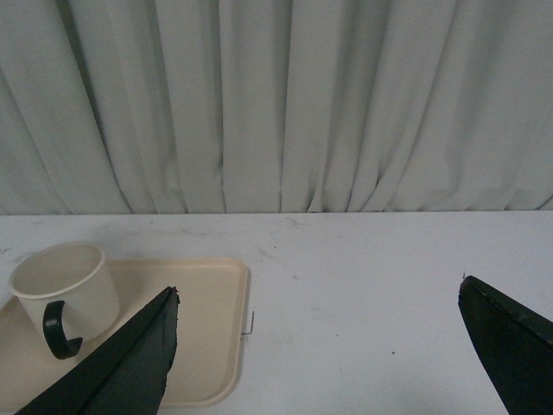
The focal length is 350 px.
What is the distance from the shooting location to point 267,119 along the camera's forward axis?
0.52 metres

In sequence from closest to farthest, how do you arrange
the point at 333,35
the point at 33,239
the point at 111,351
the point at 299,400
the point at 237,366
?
the point at 111,351, the point at 299,400, the point at 237,366, the point at 333,35, the point at 33,239

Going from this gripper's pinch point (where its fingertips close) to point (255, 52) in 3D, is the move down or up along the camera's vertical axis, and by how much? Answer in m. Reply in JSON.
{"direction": "up", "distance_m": 0.240}

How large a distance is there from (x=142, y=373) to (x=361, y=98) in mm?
507

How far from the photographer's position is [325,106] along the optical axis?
0.49 meters

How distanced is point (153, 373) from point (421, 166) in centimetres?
56.5

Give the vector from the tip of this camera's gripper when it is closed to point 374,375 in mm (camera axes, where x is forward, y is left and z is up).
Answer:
(259, -94, -149)

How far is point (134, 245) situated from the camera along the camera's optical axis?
0.56 meters

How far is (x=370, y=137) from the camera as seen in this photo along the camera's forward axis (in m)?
0.53

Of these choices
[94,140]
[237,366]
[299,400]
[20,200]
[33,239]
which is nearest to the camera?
[299,400]

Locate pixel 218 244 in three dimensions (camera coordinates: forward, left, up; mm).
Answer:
(560, 96, -53)

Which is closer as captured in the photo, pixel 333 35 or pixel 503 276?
pixel 333 35

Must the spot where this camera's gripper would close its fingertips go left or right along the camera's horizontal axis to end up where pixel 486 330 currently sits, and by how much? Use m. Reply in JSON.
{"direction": "right", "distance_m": 0.045}

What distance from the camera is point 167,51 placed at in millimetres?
455

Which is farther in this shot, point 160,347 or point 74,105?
point 74,105

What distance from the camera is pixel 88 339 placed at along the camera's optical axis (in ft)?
1.28

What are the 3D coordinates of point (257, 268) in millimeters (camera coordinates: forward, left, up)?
(508, 30, -83)

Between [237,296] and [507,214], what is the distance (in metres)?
0.52

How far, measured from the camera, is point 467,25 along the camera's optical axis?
444mm

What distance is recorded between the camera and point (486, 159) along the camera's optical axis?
55.8cm

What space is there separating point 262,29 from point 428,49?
0.724 feet

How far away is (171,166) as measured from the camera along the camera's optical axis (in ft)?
1.89

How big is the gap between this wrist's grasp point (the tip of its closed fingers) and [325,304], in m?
0.36

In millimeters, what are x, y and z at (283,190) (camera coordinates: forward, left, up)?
(600, -11, 37)

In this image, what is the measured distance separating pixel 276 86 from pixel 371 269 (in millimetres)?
300

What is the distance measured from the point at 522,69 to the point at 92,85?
0.61 m
